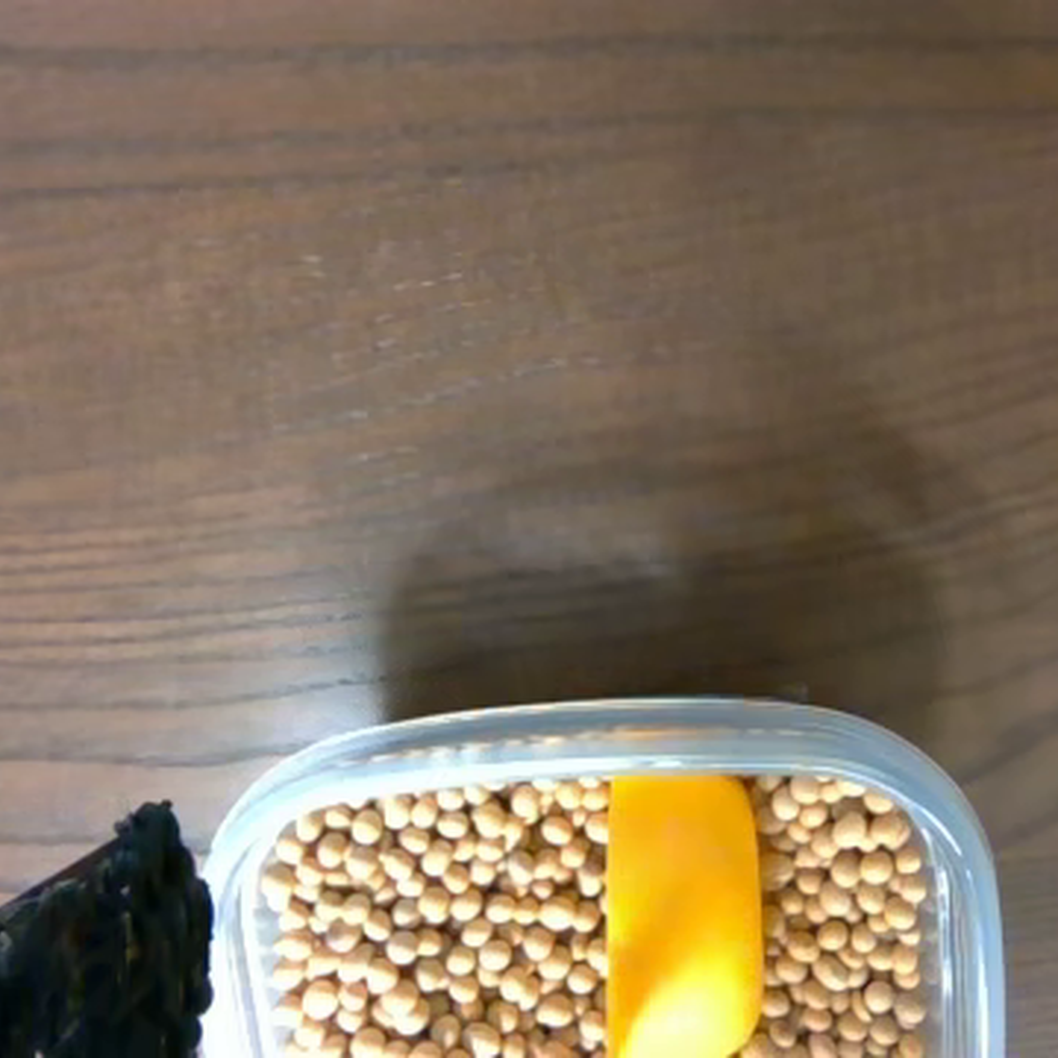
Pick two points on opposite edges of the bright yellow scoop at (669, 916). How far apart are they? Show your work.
True size: about 3.0 cm
Opposite edges: (609, 916), (759, 916)
Size in pixels = 759 - 609 = 150 px
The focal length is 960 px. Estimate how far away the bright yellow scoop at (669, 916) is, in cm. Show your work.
Distance from the camera = focal length * true size / size in pixels = 960 * 3.0 / 150 = 19.2 cm
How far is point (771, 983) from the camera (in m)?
0.212
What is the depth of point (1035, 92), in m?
0.227
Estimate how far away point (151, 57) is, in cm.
22.9
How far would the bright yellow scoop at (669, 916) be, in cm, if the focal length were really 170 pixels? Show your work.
Distance from the camera = focal length * true size / size in pixels = 170 * 3.0 / 150 = 3.4 cm
